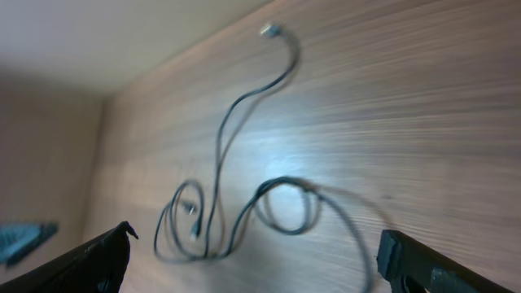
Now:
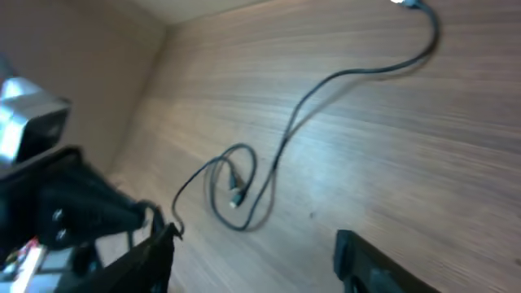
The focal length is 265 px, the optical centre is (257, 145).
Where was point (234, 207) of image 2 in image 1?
[195, 238]
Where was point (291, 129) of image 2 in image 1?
[221, 154]
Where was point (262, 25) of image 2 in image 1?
[178, 76]
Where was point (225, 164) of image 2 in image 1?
[178, 205]
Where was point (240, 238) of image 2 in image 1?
[206, 264]
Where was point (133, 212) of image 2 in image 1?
moved
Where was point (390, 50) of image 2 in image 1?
[270, 69]
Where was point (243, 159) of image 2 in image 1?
[192, 193]
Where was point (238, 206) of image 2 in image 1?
[197, 236]
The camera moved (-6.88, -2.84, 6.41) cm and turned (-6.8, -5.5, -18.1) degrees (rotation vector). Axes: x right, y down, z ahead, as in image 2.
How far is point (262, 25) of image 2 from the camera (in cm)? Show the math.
Match in image 1: (178, 76)
Lens distortion: small
With the camera's turn undone = (178, 76) rotated by (6.8, 5.5, 18.1) degrees = (232, 25)
Shift in x = 232 − 262 = -30 px
Pixels from centre = 232 − 257 = -25 px
Depth = (focal length × move right − pixels from centre × move ahead) / shift = (265 × (-6.88) − (-25) × 6.41) / (-30) = (-1823.2 − (-160.25)) / (-30) = -1662.95 / (-30) = 55.4 cm
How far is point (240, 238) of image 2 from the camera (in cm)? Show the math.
Match in image 1: (206, 264)
Lens distortion: small
With the camera's turn undone = (206, 264) rotated by (6.8, 5.5, 18.1) degrees = (206, 210)
Shift in x = 206 − 240 = -34 px
Pixels from centre = 206 − 257 = -51 px
Depth = (focal length × move right − pixels from centre × move ahead) / shift = (265 × (-6.88) − (-51) × 6.41) / (-34) = (-1823.2 − (-326.91)) / (-34) = -1496.29 / (-34) = 44.0 cm
